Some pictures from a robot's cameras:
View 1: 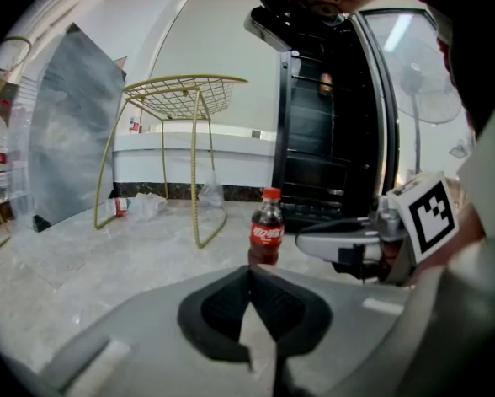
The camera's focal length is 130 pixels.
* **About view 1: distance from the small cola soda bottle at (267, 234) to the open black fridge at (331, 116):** 68.8 centimeters
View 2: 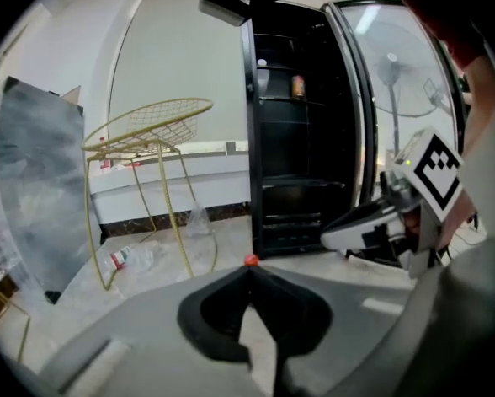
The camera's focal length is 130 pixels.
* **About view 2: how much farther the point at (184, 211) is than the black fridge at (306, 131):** 13.0 centimeters
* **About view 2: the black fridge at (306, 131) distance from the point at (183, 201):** 74.3 centimeters
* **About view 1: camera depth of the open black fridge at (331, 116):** 51.1 centimeters
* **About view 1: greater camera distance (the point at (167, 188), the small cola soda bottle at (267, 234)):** The point at (167, 188)
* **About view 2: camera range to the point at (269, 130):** 52.8 centimeters
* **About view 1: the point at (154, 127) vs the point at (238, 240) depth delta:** 40.5 centimeters
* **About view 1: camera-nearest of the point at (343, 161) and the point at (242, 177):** The point at (343, 161)
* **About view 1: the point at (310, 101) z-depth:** 50.9 centimeters
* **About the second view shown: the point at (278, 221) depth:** 54.6 centimeters
